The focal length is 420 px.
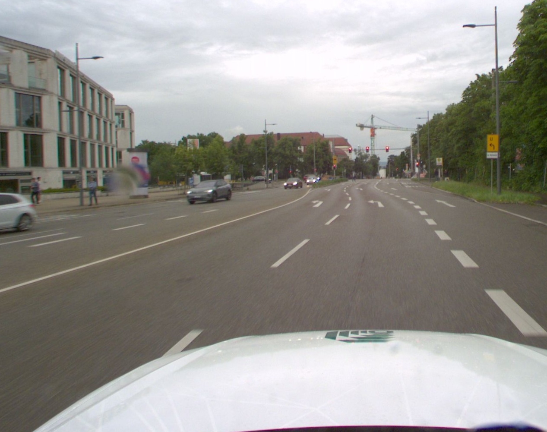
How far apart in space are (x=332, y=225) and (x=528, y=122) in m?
19.7

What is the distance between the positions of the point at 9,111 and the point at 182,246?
142 ft

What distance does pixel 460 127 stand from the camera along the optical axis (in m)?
47.1

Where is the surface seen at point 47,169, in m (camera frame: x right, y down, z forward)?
(-22.78, -5.11, 48.93)

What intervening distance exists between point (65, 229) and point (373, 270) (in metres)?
13.8

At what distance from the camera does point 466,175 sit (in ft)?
161

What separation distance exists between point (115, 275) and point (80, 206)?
2411cm

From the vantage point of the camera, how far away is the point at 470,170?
45.6 meters

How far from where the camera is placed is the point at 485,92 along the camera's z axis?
4400cm

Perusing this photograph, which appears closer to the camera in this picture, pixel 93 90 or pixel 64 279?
pixel 64 279

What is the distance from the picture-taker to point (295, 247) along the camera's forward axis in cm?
905

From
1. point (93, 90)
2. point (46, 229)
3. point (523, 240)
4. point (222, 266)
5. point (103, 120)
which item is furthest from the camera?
point (103, 120)

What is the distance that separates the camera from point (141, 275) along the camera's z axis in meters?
7.27

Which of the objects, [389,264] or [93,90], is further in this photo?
[93,90]

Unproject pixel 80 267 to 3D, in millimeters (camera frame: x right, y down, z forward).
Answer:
(-3189, 824, 8142)

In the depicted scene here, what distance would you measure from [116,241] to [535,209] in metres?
15.1

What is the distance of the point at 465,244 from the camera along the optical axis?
8.68 m

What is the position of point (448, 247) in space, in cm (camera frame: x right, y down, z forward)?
(374, 68, 846)

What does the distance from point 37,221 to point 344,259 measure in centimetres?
1401

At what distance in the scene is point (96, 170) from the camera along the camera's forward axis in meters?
66.2

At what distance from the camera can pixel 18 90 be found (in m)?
45.6

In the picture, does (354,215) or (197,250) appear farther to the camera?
(354,215)

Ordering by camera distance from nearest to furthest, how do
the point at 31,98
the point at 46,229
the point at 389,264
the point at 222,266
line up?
1. the point at 389,264
2. the point at 222,266
3. the point at 46,229
4. the point at 31,98
